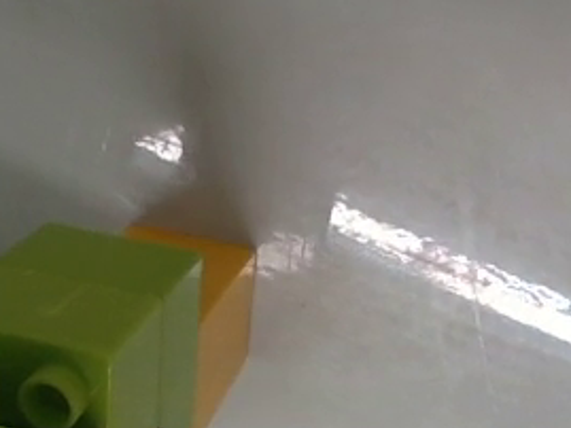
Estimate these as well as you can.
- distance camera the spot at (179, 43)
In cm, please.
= 18.5
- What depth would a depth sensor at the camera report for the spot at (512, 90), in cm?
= 17.0
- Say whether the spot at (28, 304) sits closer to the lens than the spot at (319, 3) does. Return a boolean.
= true
